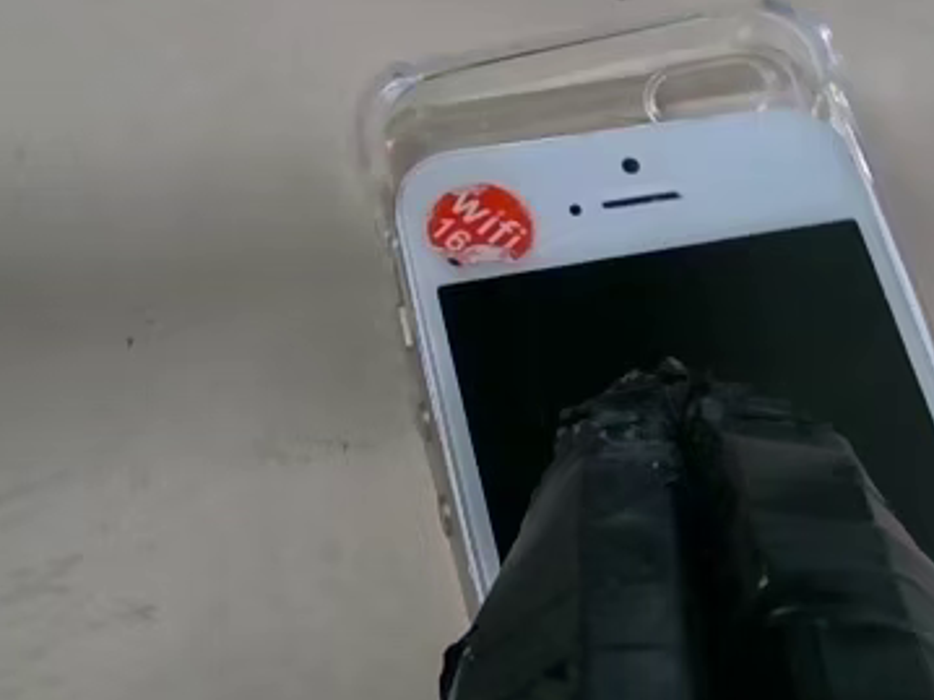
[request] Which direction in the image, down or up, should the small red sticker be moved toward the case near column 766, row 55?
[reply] up
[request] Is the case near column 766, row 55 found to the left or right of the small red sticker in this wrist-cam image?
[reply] right
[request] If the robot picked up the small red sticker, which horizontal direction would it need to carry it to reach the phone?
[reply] right
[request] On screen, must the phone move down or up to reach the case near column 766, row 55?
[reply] up
